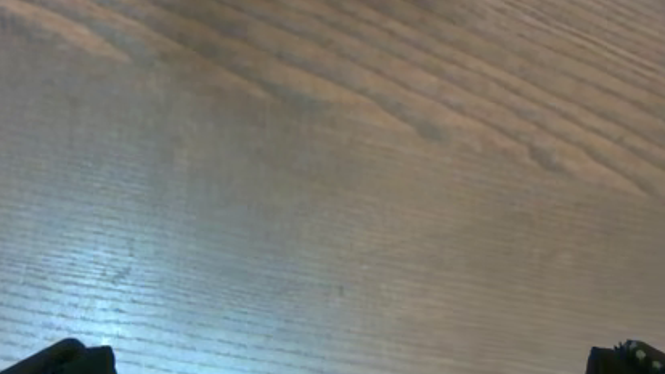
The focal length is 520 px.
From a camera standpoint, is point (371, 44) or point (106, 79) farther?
point (371, 44)

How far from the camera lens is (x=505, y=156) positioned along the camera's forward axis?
327 mm

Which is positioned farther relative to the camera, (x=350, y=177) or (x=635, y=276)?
(x=635, y=276)

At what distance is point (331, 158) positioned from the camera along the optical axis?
29.8cm

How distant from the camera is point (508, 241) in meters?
0.33

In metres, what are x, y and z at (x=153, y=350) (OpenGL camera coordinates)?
(-0.096, -0.088, -0.284)

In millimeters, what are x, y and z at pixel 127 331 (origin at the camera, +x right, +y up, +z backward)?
(-108, -76, -279)

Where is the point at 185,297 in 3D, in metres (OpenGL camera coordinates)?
(-0.079, -0.060, -0.285)

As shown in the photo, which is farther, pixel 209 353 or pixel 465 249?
pixel 465 249

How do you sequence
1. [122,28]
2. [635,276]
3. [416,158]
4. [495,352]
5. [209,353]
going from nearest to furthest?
[122,28]
[209,353]
[416,158]
[495,352]
[635,276]

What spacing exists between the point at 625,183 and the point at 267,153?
0.818 ft

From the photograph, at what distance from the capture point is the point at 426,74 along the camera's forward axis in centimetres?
30.8

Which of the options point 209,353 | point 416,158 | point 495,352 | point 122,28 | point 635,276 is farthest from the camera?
point 635,276

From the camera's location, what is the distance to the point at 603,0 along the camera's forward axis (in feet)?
1.10

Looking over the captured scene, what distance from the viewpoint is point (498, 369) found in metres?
0.34

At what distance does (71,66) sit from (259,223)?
0.12 meters

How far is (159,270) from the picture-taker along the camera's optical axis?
0.28 m

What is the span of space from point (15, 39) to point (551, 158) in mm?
311

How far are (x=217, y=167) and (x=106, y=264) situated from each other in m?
0.07

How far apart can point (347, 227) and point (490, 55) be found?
0.14 metres

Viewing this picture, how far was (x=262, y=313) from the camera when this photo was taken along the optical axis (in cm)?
29.7

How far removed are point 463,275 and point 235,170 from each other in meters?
0.16

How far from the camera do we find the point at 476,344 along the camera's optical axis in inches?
13.21
